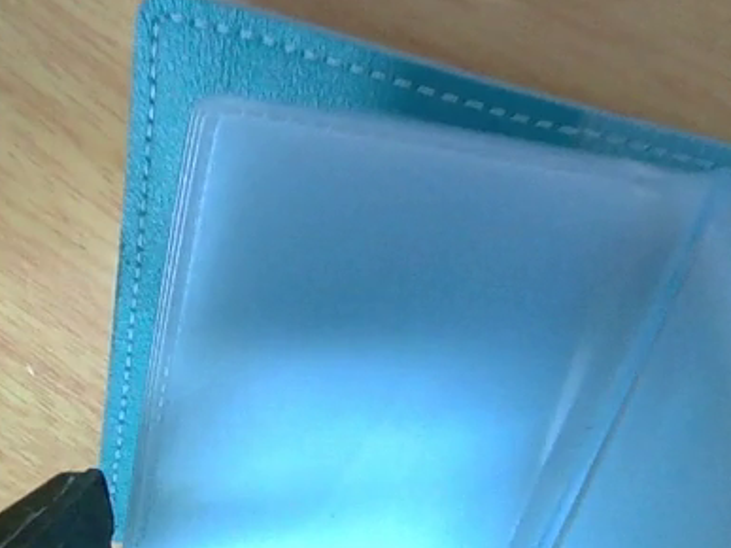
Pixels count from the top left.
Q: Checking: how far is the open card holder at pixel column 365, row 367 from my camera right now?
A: roughly 0.104 m
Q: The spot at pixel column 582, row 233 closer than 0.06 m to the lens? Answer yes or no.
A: no
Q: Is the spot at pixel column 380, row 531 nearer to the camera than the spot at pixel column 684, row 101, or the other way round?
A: the spot at pixel column 684, row 101
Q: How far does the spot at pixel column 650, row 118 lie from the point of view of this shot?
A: roughly 0.096 m
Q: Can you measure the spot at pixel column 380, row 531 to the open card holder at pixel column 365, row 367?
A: roughly 0.029 m
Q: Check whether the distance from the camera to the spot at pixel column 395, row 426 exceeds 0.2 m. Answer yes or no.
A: no
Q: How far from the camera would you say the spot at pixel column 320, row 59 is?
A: roughly 0.101 m
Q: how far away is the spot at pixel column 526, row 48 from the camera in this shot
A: roughly 0.098 m
